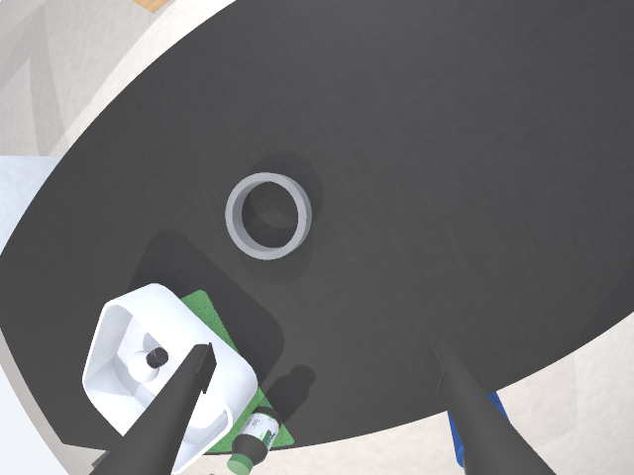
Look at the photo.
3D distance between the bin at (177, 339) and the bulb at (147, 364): 10.9 cm
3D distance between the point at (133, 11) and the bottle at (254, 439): 192.4 cm
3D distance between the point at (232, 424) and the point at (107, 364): 30.0 cm
